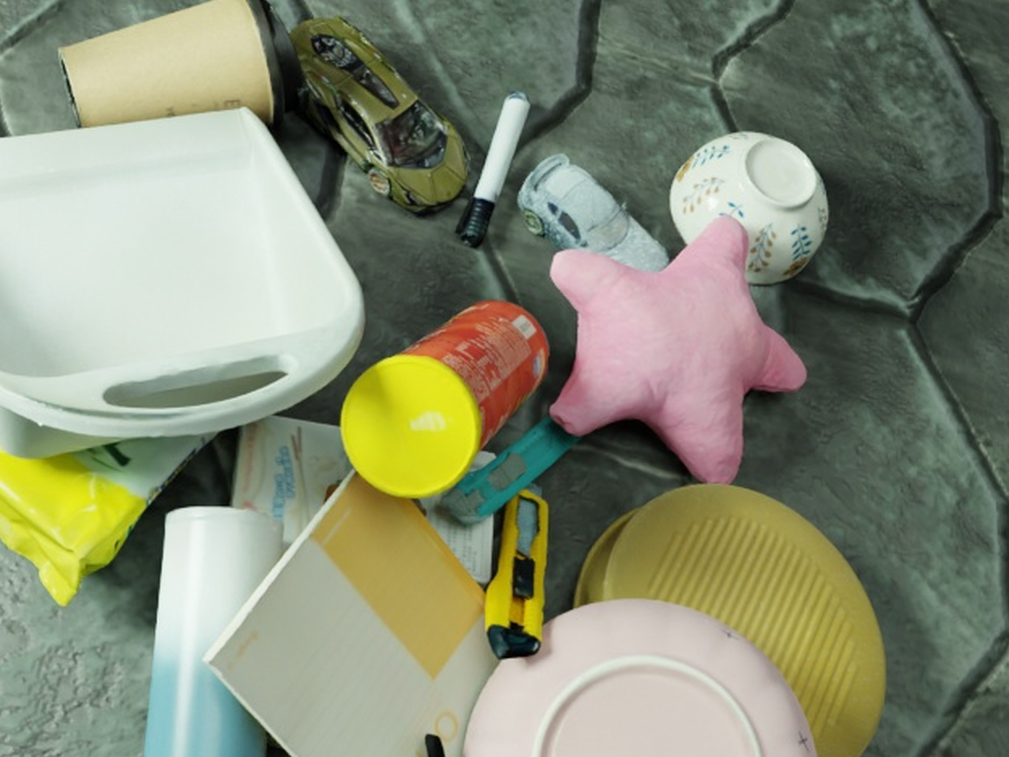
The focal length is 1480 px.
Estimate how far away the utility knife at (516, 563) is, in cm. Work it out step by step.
Opposite edges: (520, 491), (511, 658)
Physical size across the view ~ 9.6 cm
Size in the image = sqrt((520 - 511)**2 + (658 - 491)**2) = 167 px
Depth = focal length * physical size / size in the image = 1480 * 9.6 / 167 = 85.1 cm
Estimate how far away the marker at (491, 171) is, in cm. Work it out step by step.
Opposite edges: (521, 92), (466, 245)
Physical size across the view ~ 11.1 cm
Size in the image = sqrt((521 - 466)**2 + (245 - 92)**2) = 163 px
Depth = focal length * physical size / size in the image = 1480 * 11.1 / 163 = 100.8 cm
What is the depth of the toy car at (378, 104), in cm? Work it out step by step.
Opposite edges: (291, 30), (455, 200)
Physical size across the view ~ 15.8 cm
Size in the image = sqrt((455 - 291)**2 + (200 - 30)**2) = 236 px
Depth = focal length * physical size / size in the image = 1480 * 15.8 / 236 = 99.1 cm
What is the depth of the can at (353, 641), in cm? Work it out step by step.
Opposite edges: (355, 475), (355, 756)
Physical size across the view ~ 15.4 cm
Size in the image = 756 - 475 = 281 px
Depth = focal length * physical size / size in the image = 1480 * 15.4 / 281 = 81.1 cm
